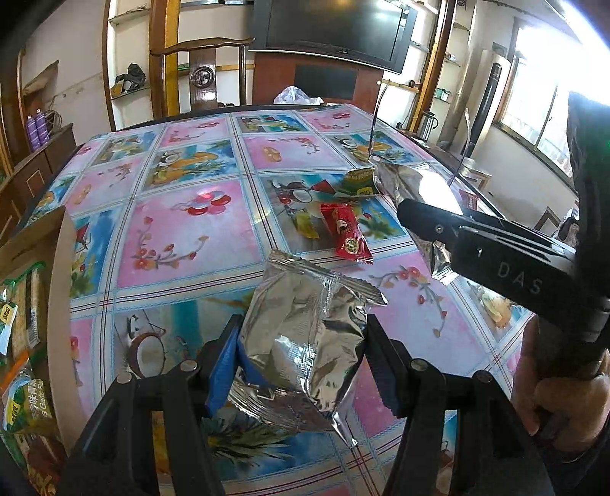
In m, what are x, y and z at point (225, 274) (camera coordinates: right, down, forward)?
(-0.060, 0.014, 0.171)

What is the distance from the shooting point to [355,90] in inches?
59.25

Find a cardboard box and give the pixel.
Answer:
(57, 267)

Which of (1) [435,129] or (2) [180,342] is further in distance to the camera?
(1) [435,129]

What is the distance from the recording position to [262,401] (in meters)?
0.09

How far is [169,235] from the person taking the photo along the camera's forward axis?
190 mm

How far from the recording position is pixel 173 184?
0.24 meters

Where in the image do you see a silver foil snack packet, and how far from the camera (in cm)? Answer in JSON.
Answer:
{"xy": [305, 336], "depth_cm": 9.6}

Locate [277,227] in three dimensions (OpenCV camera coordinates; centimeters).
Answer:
(-2.4, -2.7, 21.1)

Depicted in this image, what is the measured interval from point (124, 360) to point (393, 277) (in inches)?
8.63

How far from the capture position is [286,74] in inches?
48.06

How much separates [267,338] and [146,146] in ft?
1.40

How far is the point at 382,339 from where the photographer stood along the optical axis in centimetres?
9.1

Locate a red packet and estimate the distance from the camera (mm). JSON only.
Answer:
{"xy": [346, 232], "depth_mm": 194}

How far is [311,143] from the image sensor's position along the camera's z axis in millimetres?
359

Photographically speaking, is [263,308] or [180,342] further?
[180,342]

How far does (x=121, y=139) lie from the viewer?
0.34 m

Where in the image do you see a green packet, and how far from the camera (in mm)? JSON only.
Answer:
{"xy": [358, 182], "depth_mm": 241}

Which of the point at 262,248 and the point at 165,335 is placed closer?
the point at 165,335

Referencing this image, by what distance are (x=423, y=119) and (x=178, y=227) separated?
242.3 cm

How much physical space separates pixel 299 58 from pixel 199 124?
1307mm
